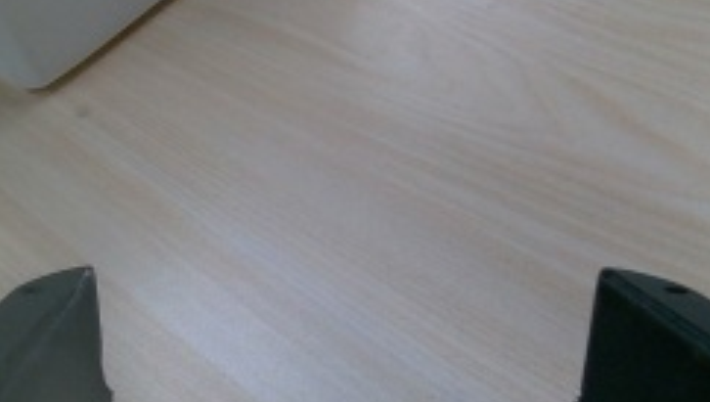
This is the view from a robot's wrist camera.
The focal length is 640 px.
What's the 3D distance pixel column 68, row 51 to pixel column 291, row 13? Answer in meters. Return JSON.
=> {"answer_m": 0.089}
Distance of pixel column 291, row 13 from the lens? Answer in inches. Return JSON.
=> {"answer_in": 10.4}
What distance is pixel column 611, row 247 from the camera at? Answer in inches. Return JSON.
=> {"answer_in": 7.5}
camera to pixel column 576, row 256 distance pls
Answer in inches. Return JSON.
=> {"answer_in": 7.4}
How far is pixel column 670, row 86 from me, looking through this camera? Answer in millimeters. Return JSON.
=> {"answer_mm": 227}
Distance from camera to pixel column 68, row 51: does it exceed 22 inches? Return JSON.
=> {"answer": false}
